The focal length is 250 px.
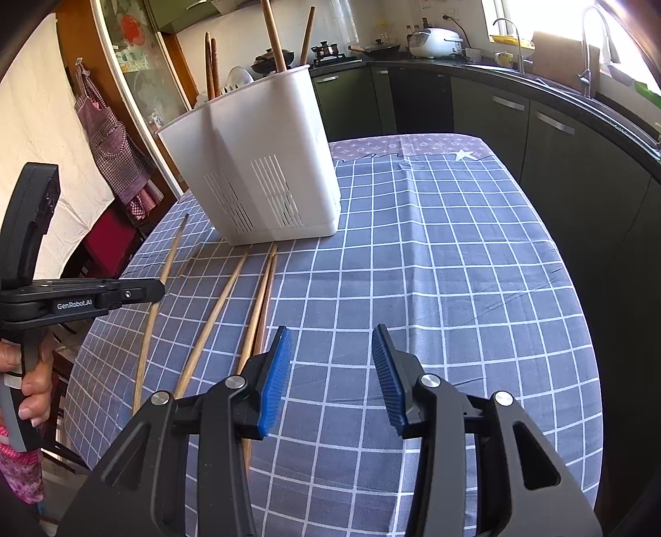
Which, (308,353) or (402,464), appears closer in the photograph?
(402,464)

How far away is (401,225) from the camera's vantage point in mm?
232

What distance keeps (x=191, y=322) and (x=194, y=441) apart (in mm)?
116

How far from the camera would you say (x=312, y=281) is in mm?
217

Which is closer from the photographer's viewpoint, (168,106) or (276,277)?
(276,277)

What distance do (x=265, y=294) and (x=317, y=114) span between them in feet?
0.525

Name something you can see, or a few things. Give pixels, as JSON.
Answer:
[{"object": "rice cooker", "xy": [438, 41]}, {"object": "checked apron", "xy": [108, 136]}, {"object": "sink tap", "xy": [586, 77]}]

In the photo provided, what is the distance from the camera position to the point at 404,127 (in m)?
1.308

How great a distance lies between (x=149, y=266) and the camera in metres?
0.317

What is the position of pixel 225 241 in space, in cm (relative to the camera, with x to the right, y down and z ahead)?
(-12.7, -3.8, 29.4)

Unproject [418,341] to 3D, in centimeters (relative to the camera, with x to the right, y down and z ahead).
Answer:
(6.0, 4.6, 15.7)

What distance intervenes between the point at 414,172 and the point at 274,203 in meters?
0.187

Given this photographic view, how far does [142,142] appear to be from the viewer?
2.851 feet

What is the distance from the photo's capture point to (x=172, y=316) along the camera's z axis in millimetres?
233

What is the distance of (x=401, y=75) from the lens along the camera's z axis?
1000 mm

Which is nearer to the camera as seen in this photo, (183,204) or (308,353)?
(308,353)

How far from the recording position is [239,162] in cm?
18.9

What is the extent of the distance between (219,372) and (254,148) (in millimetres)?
179
